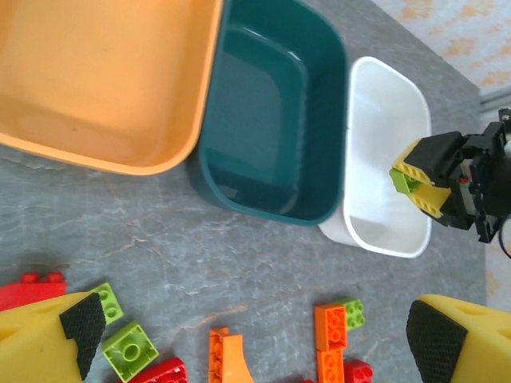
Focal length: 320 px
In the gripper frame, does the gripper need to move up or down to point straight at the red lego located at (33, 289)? Down.
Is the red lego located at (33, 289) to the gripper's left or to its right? Left.
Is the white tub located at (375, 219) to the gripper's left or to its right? Right.
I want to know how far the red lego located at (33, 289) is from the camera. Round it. 8 inches.
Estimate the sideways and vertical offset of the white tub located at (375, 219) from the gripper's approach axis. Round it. 7 inches right and 6 inches down.
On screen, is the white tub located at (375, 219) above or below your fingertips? Above.
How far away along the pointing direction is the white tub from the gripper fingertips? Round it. 13 inches.
